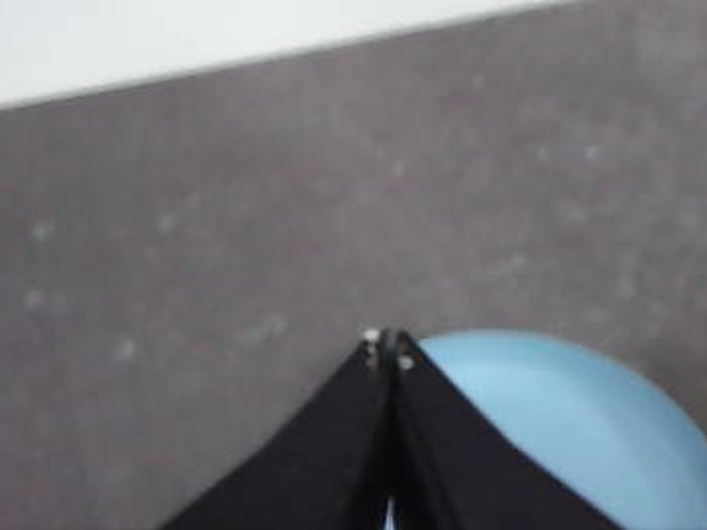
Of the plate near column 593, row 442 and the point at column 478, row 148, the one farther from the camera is the point at column 478, row 148.
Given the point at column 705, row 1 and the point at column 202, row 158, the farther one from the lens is the point at column 705, row 1.
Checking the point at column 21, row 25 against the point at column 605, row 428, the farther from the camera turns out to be the point at column 21, row 25.
